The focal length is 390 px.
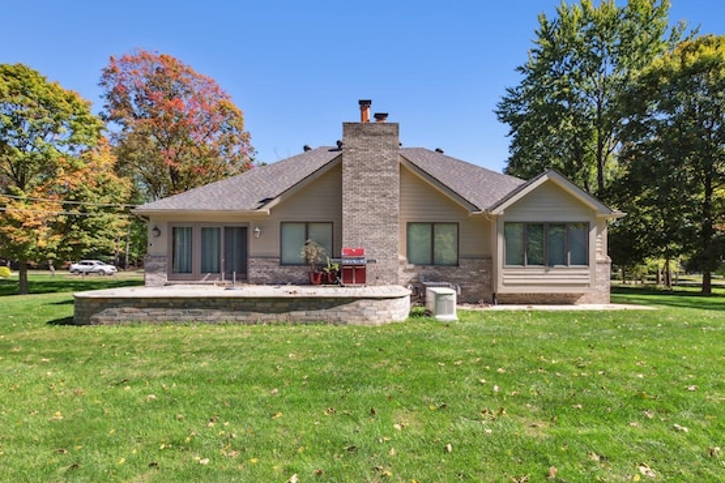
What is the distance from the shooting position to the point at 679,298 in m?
18.1

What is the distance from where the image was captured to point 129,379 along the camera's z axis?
5384mm

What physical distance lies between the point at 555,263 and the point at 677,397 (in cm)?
865

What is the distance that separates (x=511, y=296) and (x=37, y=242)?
21388mm

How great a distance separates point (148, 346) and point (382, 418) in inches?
202

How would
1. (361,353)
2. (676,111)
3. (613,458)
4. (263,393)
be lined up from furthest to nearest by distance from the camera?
(676,111) > (361,353) > (263,393) > (613,458)

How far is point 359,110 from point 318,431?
12511mm

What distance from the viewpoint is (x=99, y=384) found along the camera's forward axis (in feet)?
17.0

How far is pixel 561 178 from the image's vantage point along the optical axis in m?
12.5

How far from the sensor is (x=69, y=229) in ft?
63.9

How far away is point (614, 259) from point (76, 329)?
2758cm

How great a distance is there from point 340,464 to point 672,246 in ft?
87.7

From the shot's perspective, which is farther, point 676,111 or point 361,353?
point 676,111

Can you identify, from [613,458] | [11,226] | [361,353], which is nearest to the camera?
[613,458]

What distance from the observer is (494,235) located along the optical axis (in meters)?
13.0

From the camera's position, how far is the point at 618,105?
23562 mm

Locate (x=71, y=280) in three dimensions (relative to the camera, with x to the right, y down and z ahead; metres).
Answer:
(-22.32, 2.97, 29.48)

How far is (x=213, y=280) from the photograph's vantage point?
1348 cm

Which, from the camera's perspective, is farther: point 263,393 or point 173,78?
point 173,78

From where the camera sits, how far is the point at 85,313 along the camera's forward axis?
910 cm

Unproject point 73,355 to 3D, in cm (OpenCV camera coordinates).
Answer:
(-492, 195, 653)

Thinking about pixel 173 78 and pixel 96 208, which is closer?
pixel 96 208

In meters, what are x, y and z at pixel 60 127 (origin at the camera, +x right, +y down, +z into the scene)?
(-15.79, -5.97, 20.26)
